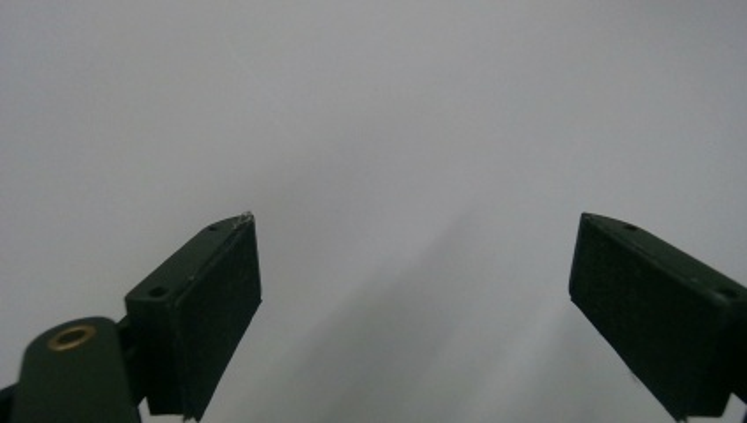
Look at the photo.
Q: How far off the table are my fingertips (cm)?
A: 3.9
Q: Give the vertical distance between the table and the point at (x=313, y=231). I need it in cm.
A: 0.0
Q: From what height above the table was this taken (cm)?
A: 14.1
